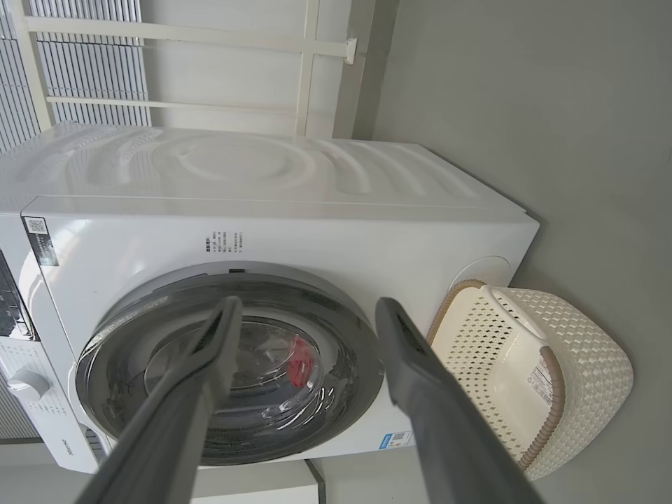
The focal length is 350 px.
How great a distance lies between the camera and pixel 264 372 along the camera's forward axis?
26.30 inches

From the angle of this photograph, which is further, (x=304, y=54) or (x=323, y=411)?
(x=304, y=54)

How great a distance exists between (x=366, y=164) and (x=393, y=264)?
240 millimetres

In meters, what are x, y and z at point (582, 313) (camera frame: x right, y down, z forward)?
(0.312, 0.078, 0.460)

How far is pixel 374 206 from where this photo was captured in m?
0.48

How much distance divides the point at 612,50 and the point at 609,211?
0.631ft

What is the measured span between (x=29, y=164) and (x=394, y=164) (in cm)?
61.8

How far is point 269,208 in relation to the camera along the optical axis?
442mm

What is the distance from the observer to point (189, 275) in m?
0.41

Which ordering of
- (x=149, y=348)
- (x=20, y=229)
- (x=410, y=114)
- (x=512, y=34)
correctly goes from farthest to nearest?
1. (x=410, y=114)
2. (x=512, y=34)
3. (x=149, y=348)
4. (x=20, y=229)

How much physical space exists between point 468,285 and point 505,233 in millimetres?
94

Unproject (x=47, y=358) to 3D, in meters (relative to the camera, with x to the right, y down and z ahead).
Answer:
(-0.432, 0.161, 0.458)

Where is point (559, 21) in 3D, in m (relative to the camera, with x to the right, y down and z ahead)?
(0.313, -0.323, 0.493)

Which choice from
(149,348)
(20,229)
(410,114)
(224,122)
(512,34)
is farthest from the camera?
(224,122)

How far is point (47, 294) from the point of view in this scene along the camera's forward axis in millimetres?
403

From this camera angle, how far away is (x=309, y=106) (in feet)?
3.75

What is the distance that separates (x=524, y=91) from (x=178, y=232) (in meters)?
0.57

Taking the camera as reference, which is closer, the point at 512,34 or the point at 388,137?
the point at 512,34

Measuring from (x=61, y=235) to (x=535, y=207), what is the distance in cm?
65.8

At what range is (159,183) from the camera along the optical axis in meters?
0.46

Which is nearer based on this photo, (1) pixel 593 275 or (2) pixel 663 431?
(2) pixel 663 431

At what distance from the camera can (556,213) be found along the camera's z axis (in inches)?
20.38

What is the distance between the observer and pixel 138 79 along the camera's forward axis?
0.96 m
